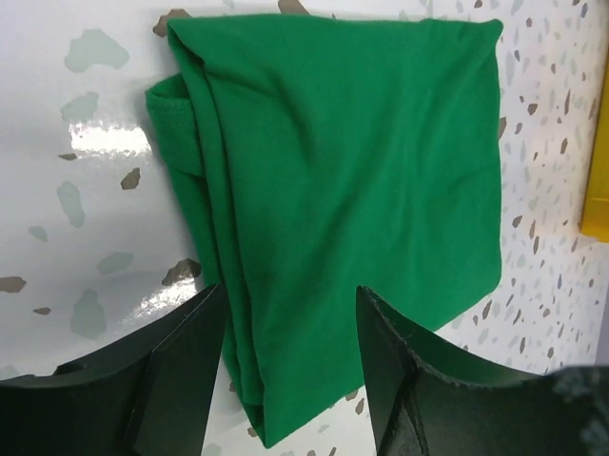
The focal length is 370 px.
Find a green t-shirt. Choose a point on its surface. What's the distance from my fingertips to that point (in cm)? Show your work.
Where the fingertips would meet: at (290, 292), depth ≈ 14.8 cm
Green t-shirt: at (328, 147), depth ≈ 17.6 cm
Ahead = object depth − fingertip depth = 17.6 − 14.8 = 2.8 cm
Right of the fingertips ≈ 1.7 cm
Down from the fingertips ≈ -6.4 cm
Straight-line distance = √(ahead² + right² + down²) = √(2.8² + 1.7² + (-6.4)²) = 7.2 cm
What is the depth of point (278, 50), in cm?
15.2
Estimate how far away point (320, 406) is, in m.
0.194
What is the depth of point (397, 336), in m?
0.091
